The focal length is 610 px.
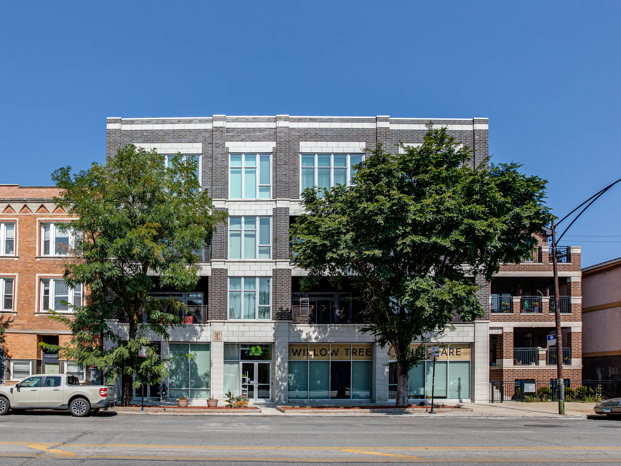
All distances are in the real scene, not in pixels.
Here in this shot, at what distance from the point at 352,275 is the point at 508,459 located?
18.6 m

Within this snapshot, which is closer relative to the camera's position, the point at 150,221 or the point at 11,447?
the point at 11,447

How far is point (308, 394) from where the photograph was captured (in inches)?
1344

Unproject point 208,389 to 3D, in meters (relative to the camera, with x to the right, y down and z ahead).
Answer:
(-5.64, 8.64, 33.86)

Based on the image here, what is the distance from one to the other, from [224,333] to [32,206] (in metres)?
12.7

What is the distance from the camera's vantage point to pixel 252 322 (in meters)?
33.9

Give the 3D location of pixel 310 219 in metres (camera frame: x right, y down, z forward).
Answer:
(-0.01, -0.61, 27.50)

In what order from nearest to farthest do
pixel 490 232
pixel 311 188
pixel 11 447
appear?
pixel 11 447
pixel 490 232
pixel 311 188

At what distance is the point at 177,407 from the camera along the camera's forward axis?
94.1 feet

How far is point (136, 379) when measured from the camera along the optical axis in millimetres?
27670

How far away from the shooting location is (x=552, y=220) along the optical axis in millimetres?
25865

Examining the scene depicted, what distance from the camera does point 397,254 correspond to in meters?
26.5

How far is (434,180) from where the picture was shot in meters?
26.1

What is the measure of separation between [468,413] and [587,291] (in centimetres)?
1758

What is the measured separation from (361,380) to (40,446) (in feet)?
70.7

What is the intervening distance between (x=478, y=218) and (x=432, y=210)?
212cm

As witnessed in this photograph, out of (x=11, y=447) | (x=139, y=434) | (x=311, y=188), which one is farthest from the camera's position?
(x=311, y=188)

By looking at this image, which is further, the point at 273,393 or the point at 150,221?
the point at 273,393

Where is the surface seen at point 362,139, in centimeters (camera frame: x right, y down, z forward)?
(297, -540, 3521)

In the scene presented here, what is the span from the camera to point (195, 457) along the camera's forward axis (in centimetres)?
1395

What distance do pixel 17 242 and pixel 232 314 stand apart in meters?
12.4

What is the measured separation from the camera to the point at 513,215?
25482mm

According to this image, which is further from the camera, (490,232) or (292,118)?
(292,118)
